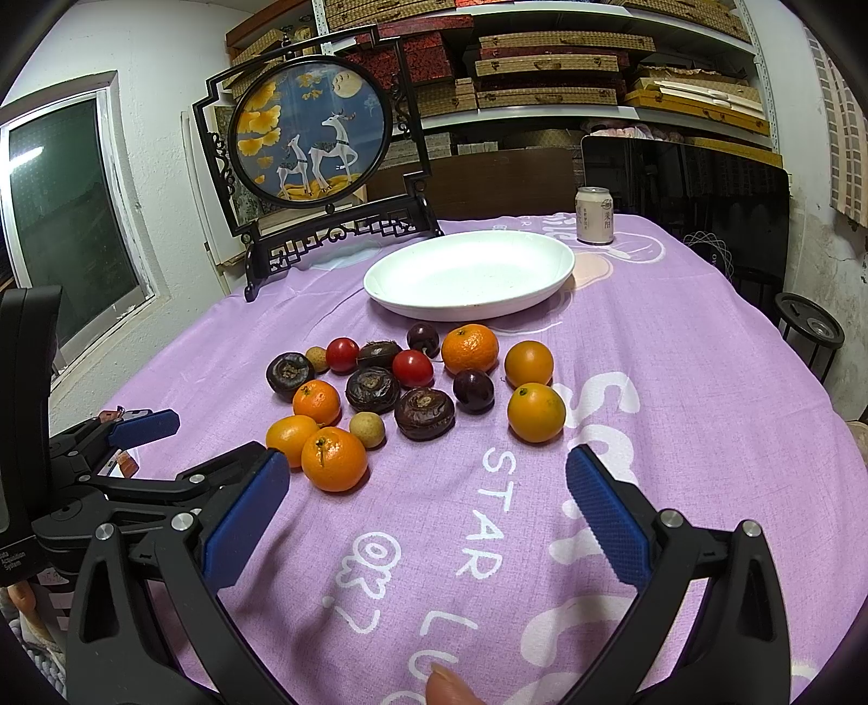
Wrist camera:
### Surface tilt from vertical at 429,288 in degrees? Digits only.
89

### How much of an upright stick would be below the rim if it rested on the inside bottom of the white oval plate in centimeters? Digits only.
3.0

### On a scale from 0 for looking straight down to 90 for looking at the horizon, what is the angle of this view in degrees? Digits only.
56

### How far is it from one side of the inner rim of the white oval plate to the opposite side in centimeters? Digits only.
24.4

